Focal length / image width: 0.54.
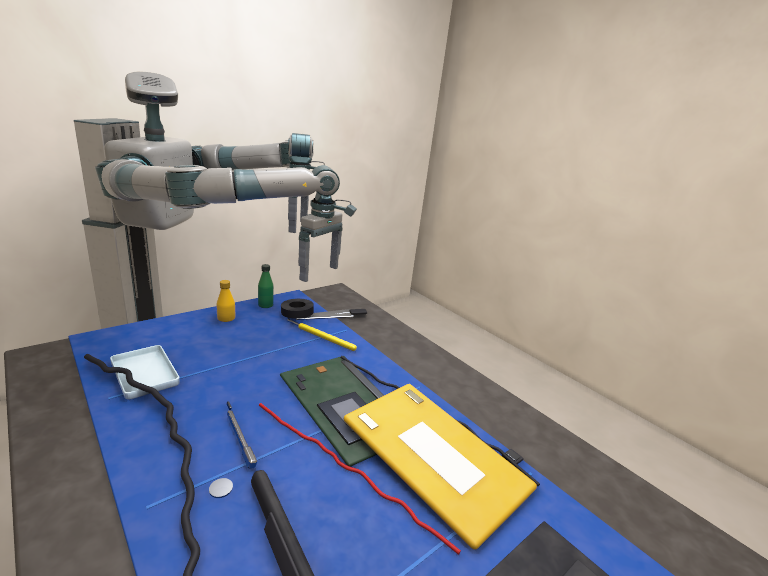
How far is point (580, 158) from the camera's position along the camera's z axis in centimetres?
239.2

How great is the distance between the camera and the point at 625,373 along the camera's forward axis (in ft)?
7.90

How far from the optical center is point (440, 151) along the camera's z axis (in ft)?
10.37

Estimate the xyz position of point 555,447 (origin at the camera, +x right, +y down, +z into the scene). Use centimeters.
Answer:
(40.7, 37.8, 102.0)

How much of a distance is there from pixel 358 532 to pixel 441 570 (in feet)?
0.50

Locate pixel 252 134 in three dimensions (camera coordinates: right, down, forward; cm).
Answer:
(-68.4, -79.8, 223.7)

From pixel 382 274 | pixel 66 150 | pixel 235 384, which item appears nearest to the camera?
pixel 235 384

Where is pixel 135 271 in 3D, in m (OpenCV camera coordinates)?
(-0.982, -0.065, 1.700)

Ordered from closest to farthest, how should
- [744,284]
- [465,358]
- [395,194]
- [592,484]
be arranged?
[592,484], [744,284], [465,358], [395,194]

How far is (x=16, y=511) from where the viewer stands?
2.403 ft

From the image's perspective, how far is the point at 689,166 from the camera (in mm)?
2012

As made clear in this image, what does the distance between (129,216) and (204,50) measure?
37.51 inches

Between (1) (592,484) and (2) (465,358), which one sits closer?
(1) (592,484)

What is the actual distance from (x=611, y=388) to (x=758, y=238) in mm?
1054

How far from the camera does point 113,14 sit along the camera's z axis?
171.4 centimetres

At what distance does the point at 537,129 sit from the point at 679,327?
1335 mm

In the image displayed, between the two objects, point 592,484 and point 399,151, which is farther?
point 399,151

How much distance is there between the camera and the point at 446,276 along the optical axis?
10.941 feet

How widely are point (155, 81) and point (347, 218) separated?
4.987ft

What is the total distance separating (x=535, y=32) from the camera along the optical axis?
96.93 inches

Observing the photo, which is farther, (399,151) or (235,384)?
(399,151)

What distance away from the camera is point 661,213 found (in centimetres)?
213.5

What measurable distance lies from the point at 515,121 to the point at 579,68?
0.45 meters
